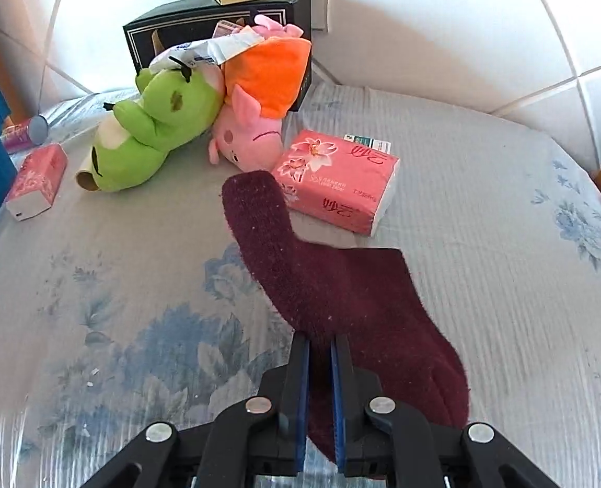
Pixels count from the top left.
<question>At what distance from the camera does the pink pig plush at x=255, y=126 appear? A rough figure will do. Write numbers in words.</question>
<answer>Thirty-four centimetres.</answer>
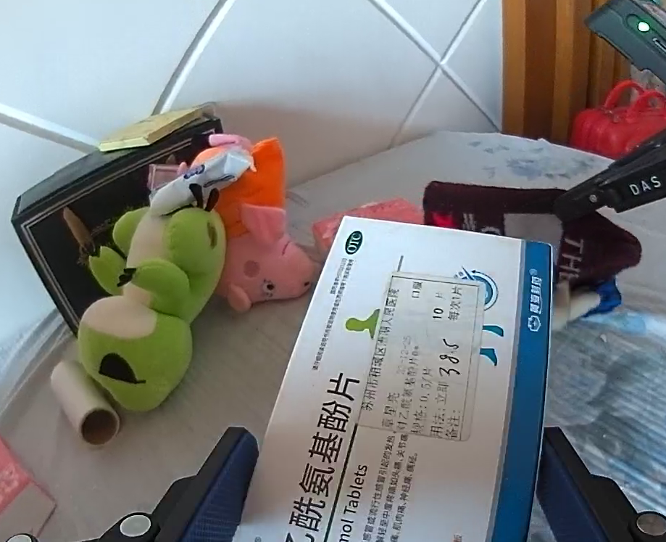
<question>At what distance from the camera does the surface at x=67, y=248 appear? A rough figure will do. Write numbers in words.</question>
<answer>Forty-seven centimetres.</answer>
